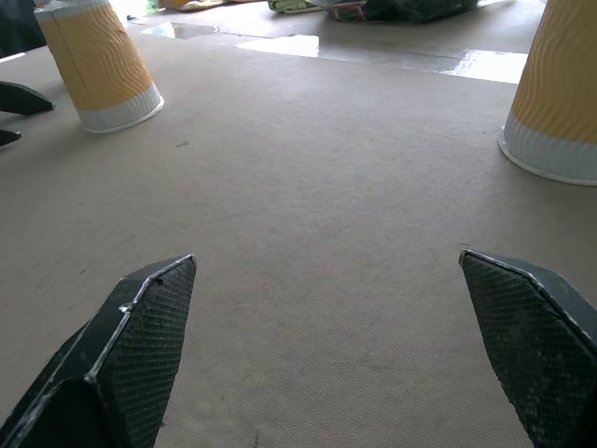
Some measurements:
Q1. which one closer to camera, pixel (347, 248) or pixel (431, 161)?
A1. pixel (347, 248)

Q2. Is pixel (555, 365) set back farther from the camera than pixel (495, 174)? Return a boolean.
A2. false

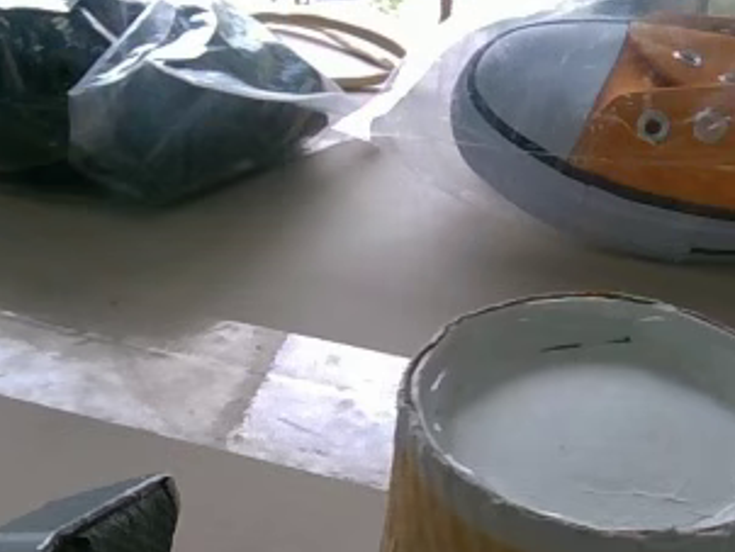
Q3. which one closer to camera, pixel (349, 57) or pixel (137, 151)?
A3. pixel (137, 151)

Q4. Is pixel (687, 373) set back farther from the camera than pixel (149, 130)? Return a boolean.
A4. false

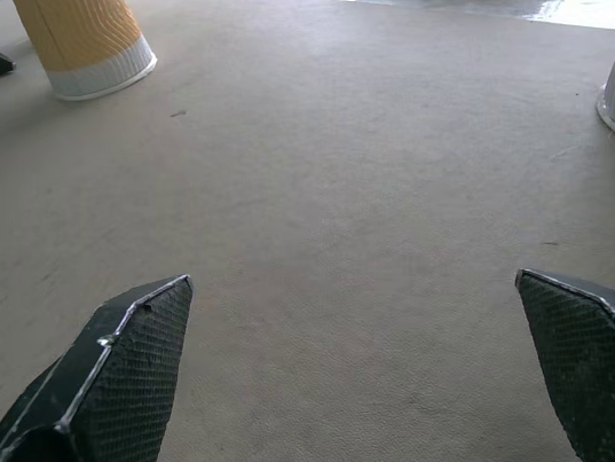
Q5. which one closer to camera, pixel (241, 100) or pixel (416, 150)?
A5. pixel (416, 150)

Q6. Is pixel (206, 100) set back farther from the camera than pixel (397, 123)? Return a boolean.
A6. true

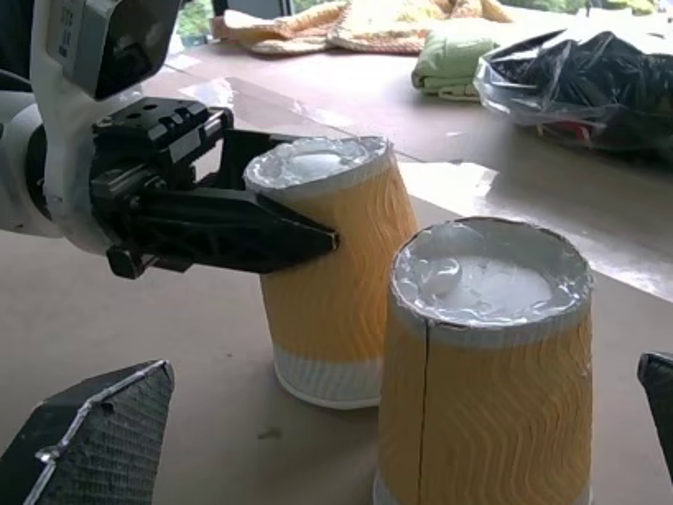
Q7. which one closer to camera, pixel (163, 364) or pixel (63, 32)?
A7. pixel (163, 364)

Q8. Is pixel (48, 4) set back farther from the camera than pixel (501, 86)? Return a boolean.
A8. false

